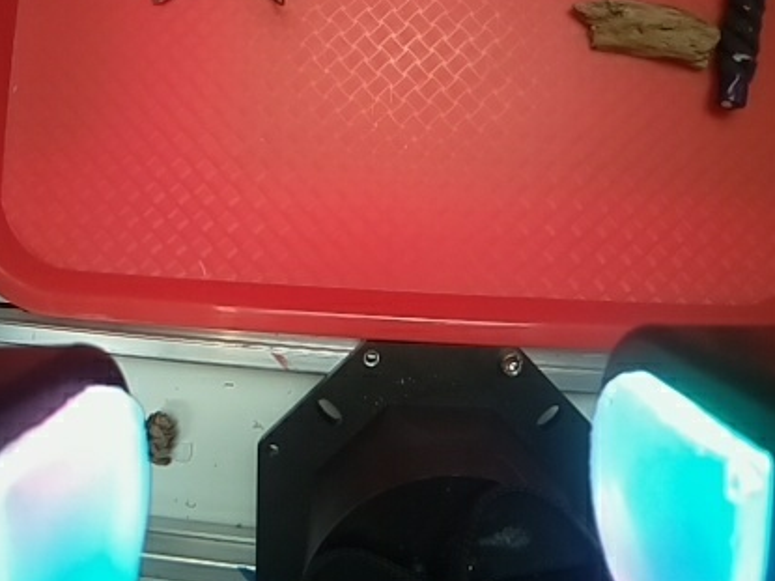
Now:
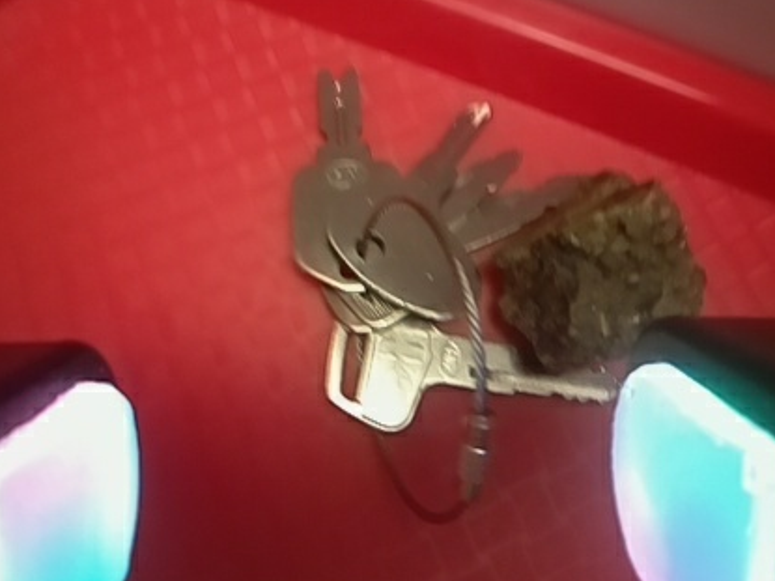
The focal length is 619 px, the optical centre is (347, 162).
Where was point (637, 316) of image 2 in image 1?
out of view
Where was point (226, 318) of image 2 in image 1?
out of view
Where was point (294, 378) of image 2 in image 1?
out of view
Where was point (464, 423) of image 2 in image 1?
out of view
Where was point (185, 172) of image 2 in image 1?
out of view
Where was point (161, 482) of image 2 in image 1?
out of view
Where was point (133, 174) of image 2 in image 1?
out of view
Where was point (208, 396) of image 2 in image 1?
out of view
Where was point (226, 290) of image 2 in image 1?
out of view
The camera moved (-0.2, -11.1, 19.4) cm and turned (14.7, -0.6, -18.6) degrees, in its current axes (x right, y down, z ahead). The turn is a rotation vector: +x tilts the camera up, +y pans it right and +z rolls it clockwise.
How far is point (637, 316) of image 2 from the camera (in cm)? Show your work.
In image 1: out of view, so can't triangulate
Estimated depth ≈ 10.3 cm
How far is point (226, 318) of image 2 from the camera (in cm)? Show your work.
In image 1: out of view, so can't triangulate
Estimated depth ≈ 12.3 cm
